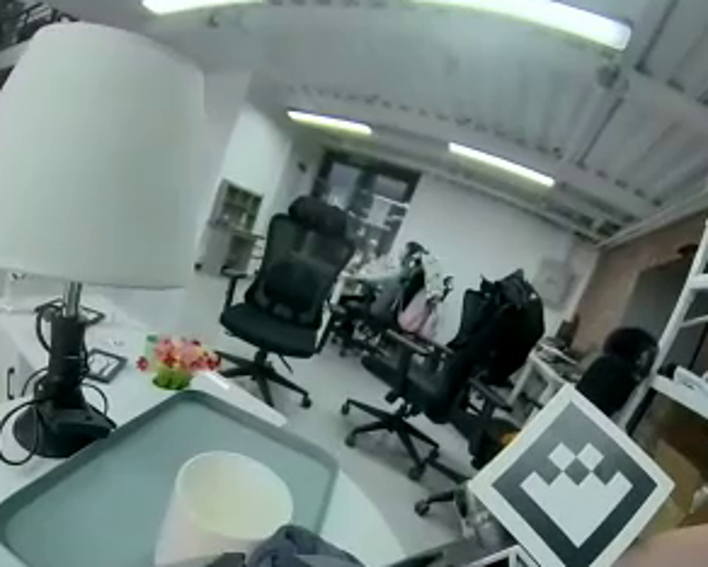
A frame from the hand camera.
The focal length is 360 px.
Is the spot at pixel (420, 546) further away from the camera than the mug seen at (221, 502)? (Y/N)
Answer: Y
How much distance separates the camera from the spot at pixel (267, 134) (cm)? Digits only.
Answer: 487
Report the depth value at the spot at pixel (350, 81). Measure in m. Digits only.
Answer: 3.93
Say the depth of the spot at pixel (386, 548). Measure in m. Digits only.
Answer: 0.33
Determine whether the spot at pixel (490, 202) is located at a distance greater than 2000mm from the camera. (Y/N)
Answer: Y
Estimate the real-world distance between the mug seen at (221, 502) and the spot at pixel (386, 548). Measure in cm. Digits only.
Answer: 22
